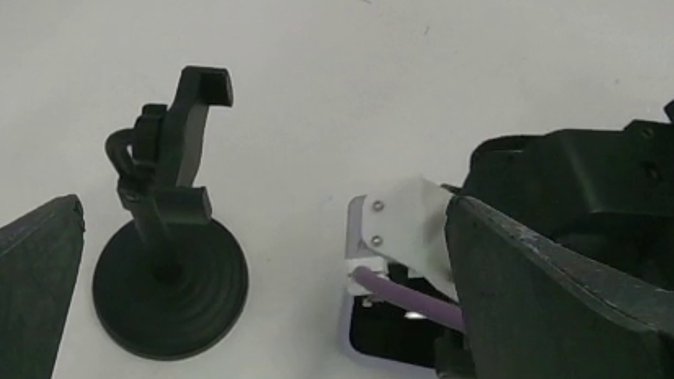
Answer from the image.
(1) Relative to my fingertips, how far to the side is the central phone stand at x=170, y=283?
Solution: Left: 0.069 m.
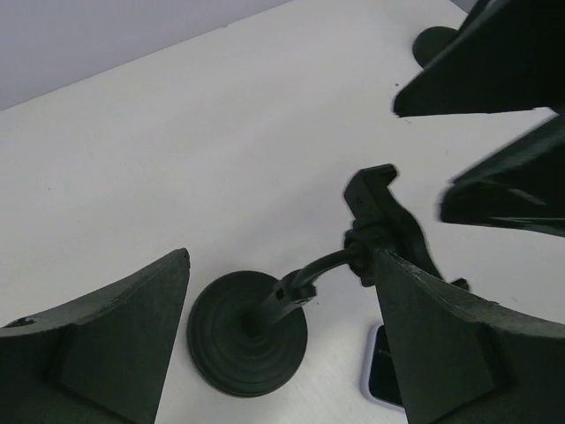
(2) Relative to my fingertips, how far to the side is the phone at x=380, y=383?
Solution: Right: 0.091 m.
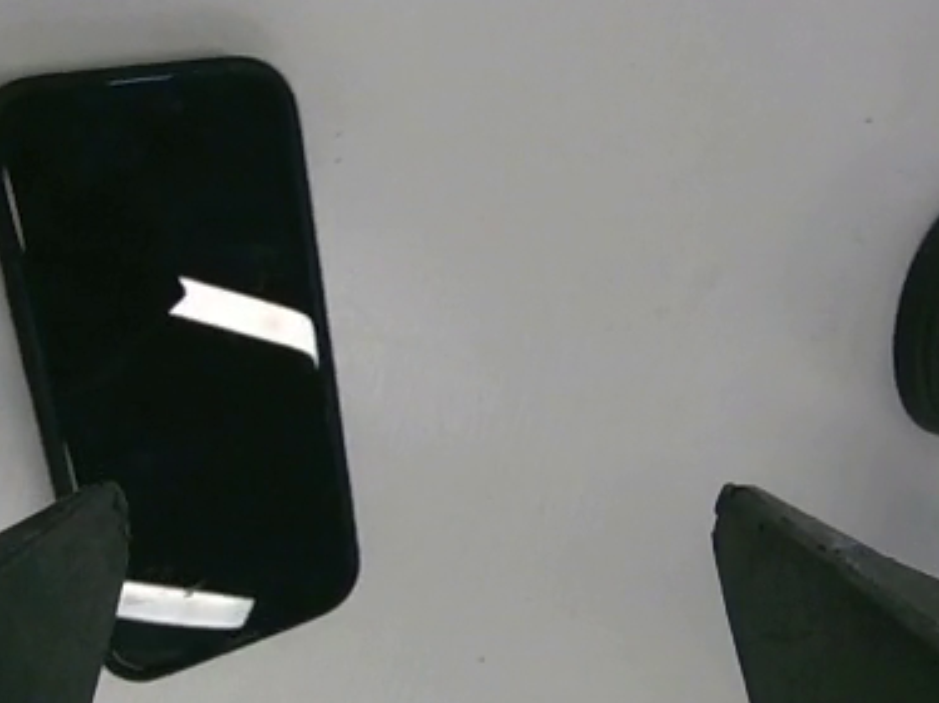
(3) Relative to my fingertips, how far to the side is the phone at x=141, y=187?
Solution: Left: 0.066 m.
